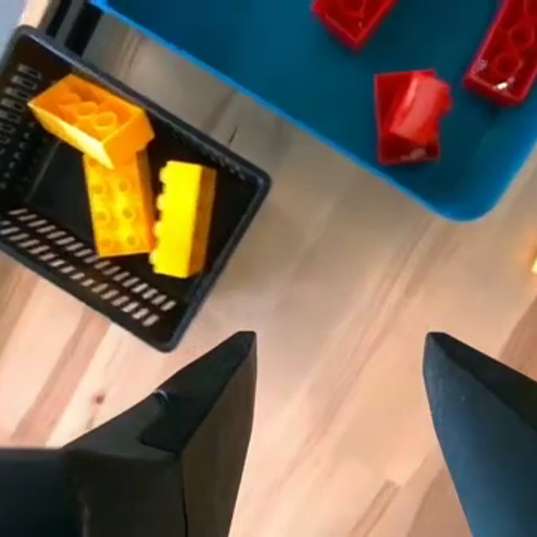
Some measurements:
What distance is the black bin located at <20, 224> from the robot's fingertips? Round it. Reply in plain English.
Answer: The distance from the fingertips to the black bin located at <20, 224> is 0.26 metres.
